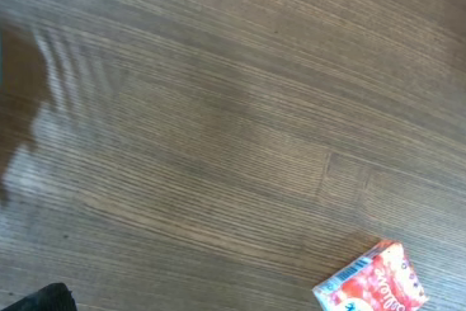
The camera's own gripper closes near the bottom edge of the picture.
how much to nudge the hand left or right for the snack bag at pixel [371, 296]
(Unit: cm) Use a full sentence. The side-to-side move that centers the gripper on the snack bag at pixel [371, 296] is 6.7 cm right.
How far in the gripper's pointing direction does the snack bag at pixel [371, 296] lie beyond the fingertips in cm? Use a full sentence. The approach-axis offset between the TCP and the snack bag at pixel [371, 296] is 16.3 cm.
